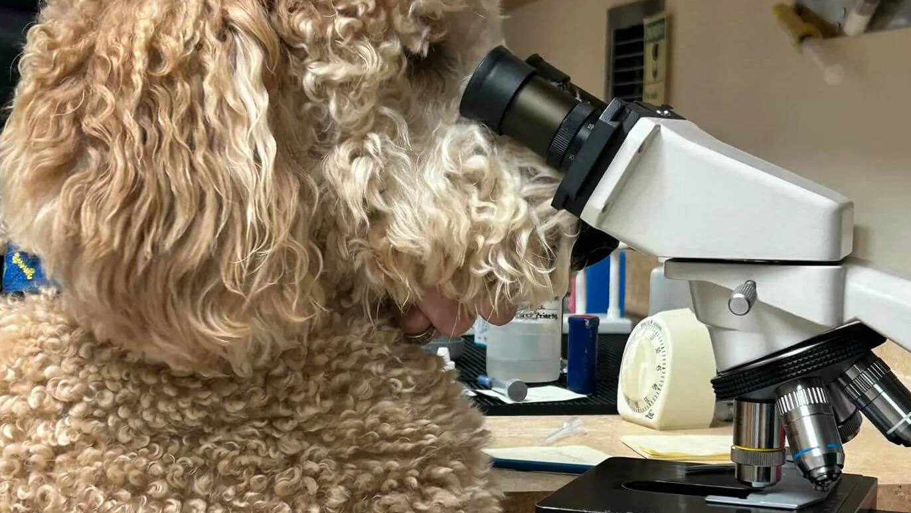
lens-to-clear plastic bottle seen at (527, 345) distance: 119 cm
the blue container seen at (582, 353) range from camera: 117 cm
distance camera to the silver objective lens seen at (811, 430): 73 cm
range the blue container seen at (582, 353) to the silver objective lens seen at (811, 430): 44 cm
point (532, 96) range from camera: 78 cm
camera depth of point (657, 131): 74 cm
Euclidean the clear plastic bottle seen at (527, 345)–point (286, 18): 51 cm
